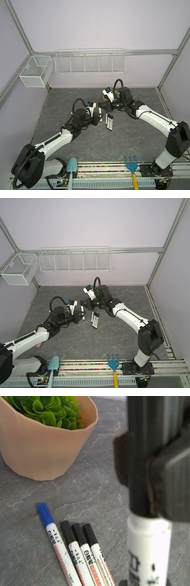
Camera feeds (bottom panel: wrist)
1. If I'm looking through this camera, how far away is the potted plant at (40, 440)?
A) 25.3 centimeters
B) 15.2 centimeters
A
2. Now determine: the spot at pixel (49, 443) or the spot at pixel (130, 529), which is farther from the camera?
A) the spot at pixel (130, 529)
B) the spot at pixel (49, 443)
B
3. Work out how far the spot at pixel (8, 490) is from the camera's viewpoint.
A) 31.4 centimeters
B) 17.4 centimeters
A
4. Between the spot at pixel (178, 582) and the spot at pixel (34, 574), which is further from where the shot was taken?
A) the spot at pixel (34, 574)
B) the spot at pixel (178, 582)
B
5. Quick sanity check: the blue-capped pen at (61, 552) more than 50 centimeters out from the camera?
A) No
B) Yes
A
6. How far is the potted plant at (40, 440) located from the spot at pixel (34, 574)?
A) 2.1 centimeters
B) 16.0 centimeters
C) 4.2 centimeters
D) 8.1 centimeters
B
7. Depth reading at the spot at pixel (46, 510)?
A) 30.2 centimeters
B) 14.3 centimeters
A
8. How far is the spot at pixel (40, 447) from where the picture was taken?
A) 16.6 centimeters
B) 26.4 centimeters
B
